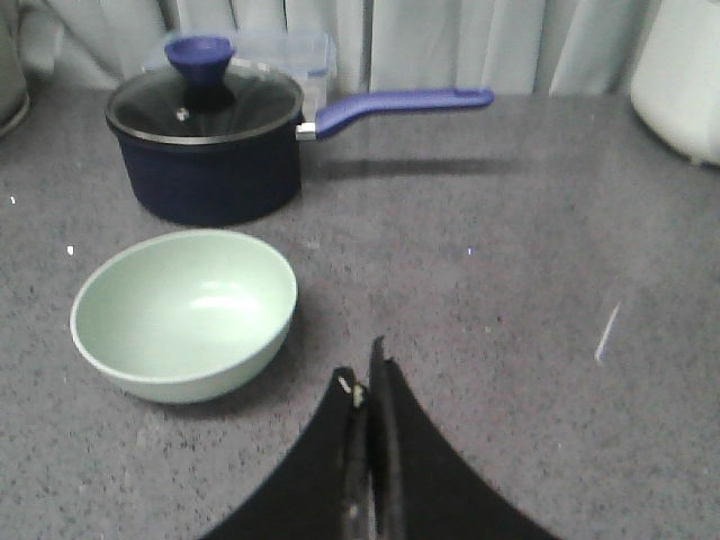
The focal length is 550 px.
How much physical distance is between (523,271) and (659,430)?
15.1 cm

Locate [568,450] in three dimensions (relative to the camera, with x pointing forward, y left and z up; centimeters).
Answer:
(32.3, -11.9, -11.2)

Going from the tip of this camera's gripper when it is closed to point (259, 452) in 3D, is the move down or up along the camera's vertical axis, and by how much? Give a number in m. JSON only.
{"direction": "down", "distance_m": 0.081}

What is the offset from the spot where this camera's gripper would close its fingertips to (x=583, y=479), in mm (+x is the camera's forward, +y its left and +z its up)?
(193, -122, -92)

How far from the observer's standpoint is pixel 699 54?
517 millimetres

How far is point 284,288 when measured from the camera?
37.0 cm

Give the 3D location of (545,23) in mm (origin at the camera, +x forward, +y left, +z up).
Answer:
(659, -215, 279)

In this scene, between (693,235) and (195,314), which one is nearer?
(195,314)

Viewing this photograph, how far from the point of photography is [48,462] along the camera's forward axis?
0.315 meters

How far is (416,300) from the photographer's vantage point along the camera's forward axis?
0.415m

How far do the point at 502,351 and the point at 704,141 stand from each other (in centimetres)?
33.7

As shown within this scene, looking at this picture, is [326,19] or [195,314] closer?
[195,314]

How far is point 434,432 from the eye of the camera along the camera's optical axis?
8.6 cm

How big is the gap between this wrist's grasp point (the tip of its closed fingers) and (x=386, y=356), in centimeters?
26.0

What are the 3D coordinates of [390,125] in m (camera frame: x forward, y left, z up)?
(0.639, -0.031, 0.154)

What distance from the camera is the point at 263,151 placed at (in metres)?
0.450

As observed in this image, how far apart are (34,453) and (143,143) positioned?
0.755 feet

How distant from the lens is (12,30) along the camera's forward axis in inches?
26.97

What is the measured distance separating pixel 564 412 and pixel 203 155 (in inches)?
12.45

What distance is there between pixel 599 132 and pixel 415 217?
0.278 m

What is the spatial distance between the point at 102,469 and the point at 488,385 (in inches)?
9.24

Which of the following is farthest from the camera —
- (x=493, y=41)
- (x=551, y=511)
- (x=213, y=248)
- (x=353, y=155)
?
(x=493, y=41)

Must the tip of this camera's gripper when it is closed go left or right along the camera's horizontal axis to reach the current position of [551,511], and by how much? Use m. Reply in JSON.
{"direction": "right", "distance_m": 0.100}

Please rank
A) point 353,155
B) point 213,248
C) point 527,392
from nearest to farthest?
point 527,392, point 213,248, point 353,155

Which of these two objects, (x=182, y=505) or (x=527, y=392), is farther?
(x=527, y=392)

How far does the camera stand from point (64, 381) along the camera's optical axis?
1.171 feet

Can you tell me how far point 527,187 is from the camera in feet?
1.770
